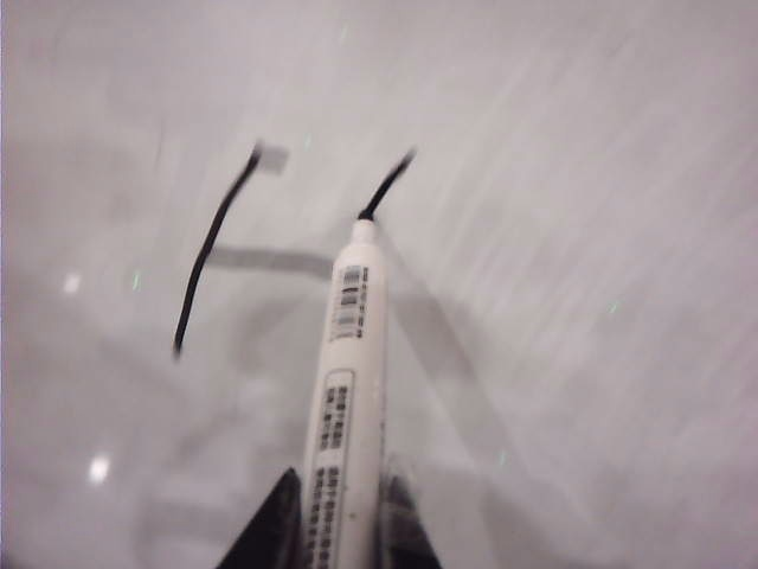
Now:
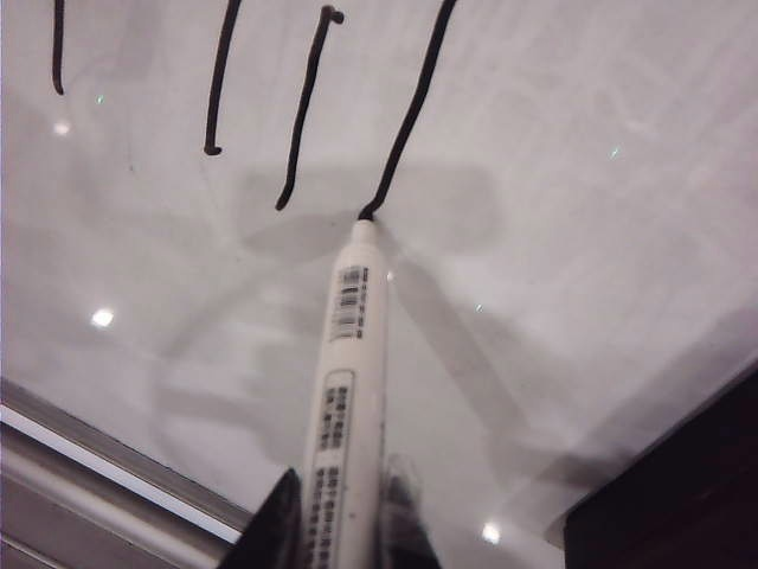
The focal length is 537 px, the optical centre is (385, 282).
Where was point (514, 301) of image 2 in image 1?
[590, 530]
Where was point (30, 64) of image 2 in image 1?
[153, 338]
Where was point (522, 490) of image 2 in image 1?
out of view
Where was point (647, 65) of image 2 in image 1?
[686, 344]
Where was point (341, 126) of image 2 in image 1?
[427, 385]
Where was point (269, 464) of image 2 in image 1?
out of view
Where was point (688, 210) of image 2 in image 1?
[737, 452]
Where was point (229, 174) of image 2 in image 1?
hidden
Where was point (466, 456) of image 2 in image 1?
out of view
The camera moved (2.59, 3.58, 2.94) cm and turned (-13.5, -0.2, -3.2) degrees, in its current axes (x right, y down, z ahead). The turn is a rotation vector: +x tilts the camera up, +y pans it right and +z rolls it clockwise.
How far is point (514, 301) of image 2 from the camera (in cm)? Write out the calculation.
Match in image 1: (590, 530)
Lens distortion: small
Corrected for the turn = (590, 530) rotated by (13.5, 0.2, 3.2) degrees = (567, 399)
Shift in y = 399 − 301 = 98 px
Pixels from centre = 399 − 282 = 117 px
Depth = (focal length × move down − pixels from centre × move ahead) / shift = (537 × 3.58 − 117 × 2.94) / 98 = (1922.46 − 343.98) / 98 = 1578.48 / 98 = 16.1 cm
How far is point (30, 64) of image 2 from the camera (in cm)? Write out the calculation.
Match in image 1: (153, 338)
Lens distortion: small
Corrected for the turn = (153, 338) rotated by (13.5, 0.2, 3.2) degrees = (155, 198)
Shift in y = 198 − 64 = 134 px
Pixels from centre = 198 − 282 = -84 px
Depth = (focal length × move down − pixels from centre × move ahead) / shift = (537 × 3.58 − (-84) × 2.94) / 134 = (1922.46 − (-246.96)) / 134 = 2169.42 / 134 = 16.2 cm
